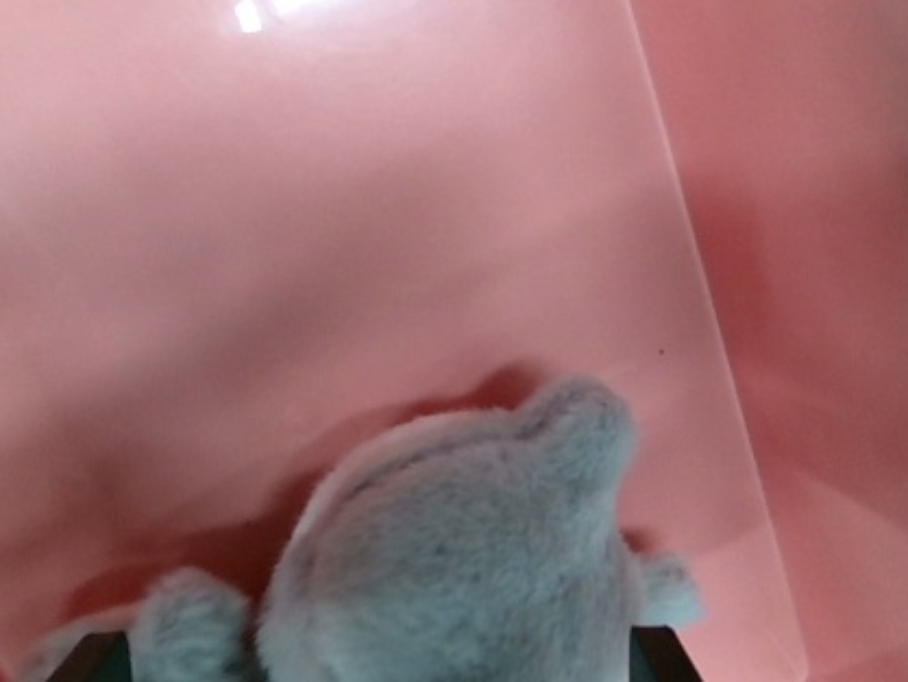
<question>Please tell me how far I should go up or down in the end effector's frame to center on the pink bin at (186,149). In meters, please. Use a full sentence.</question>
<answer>The up/down move of the end effector in its own frame that lines it up with the pink bin at (186,149) is 0.098 m up.</answer>
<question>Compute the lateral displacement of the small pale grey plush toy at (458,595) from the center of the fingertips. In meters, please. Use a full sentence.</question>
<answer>The lateral move that lines the hand up with the small pale grey plush toy at (458,595) is 0.015 m to the right.</answer>
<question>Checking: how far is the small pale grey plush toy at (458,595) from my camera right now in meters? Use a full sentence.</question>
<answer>The small pale grey plush toy at (458,595) appears at a camera distance of 0.160 m.</answer>
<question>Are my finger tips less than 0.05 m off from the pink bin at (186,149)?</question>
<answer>No.</answer>
